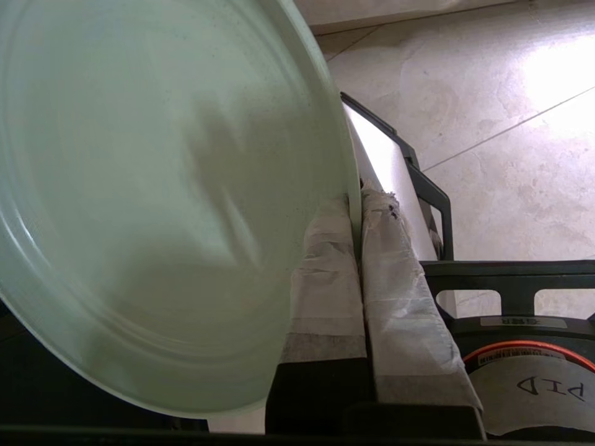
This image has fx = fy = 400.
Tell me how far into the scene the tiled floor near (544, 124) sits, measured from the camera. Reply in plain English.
The tiled floor near (544, 124) sits about 78.9 centimetres away.

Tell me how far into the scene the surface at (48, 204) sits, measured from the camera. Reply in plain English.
The surface at (48, 204) sits about 20.0 centimetres away.

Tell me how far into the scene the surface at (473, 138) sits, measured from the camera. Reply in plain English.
The surface at (473, 138) sits about 84.5 centimetres away.

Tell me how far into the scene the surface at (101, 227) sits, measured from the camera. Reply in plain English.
The surface at (101, 227) sits about 20.4 centimetres away.

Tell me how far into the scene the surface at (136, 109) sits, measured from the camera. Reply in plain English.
The surface at (136, 109) sits about 17.9 centimetres away.

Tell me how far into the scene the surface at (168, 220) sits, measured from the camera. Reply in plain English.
The surface at (168, 220) sits about 19.8 centimetres away.

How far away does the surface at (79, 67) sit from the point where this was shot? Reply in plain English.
Looks like 17.3 centimetres.

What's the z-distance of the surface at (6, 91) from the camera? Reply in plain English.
I'd estimate 17.6 centimetres.

